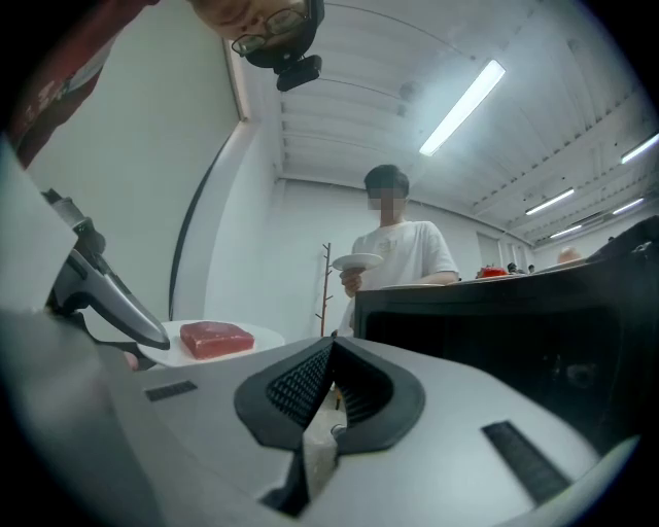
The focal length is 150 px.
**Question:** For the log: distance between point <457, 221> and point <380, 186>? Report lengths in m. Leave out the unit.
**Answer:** 3.04

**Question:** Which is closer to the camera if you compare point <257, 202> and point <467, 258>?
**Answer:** point <257, 202>

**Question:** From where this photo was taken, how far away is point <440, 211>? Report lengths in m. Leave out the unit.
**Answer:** 2.53

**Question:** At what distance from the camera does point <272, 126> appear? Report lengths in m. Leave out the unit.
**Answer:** 1.29

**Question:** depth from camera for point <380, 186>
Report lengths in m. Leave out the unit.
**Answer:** 0.59

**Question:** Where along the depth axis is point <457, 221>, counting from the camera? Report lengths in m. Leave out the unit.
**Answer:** 2.57

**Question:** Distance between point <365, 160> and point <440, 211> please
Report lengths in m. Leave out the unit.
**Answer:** 1.73

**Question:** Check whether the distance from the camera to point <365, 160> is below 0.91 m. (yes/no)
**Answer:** no

